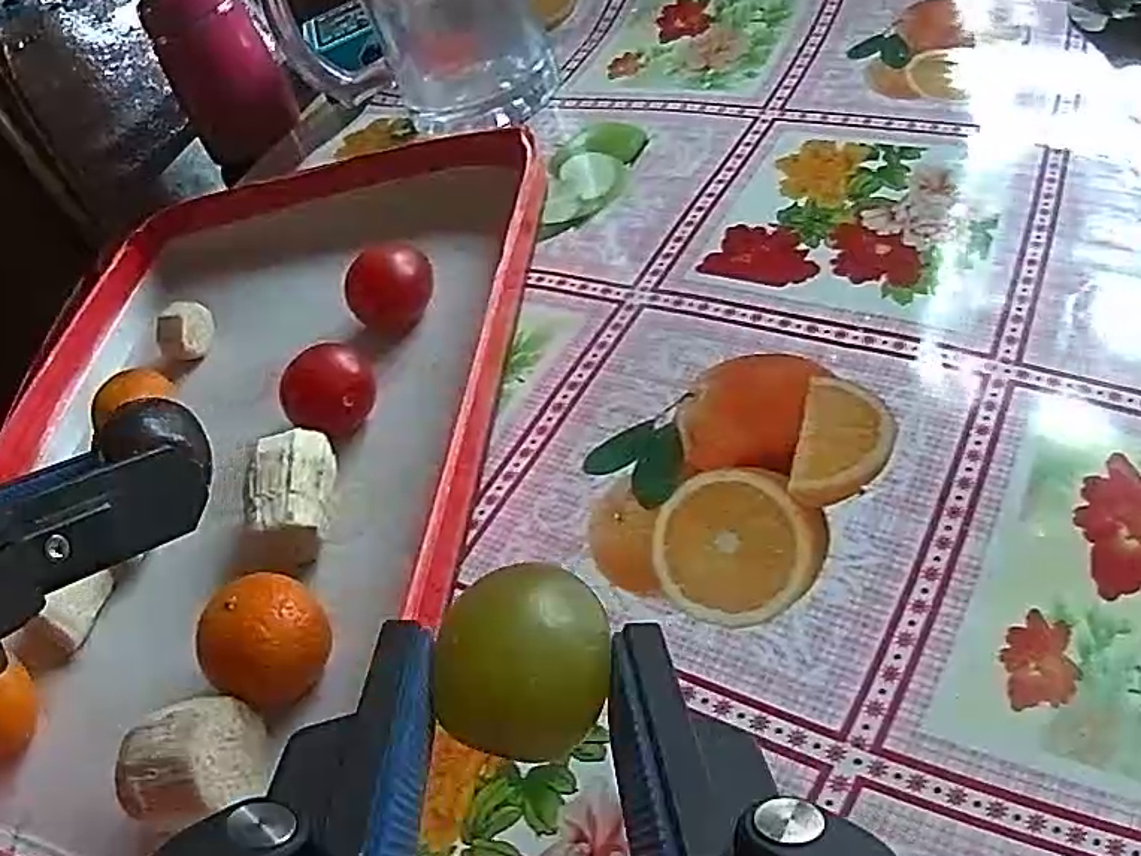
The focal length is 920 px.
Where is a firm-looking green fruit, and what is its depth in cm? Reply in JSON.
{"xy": [523, 658], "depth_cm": 11.6}
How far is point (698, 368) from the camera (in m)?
0.278
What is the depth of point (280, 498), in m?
0.261
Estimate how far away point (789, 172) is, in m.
0.332
